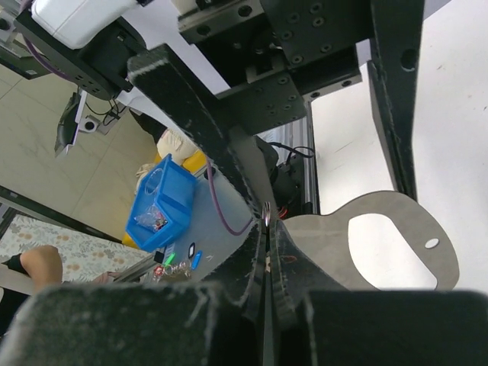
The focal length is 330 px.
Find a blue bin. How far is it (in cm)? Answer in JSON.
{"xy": [167, 187], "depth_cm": 88.8}
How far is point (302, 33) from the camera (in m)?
0.15
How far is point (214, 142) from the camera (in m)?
0.16
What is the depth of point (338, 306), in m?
0.03
